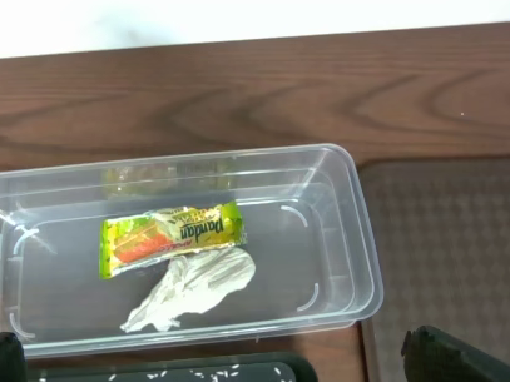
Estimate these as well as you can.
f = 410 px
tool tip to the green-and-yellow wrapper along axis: 25.1 cm
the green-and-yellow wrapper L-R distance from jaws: Left 5.9 cm
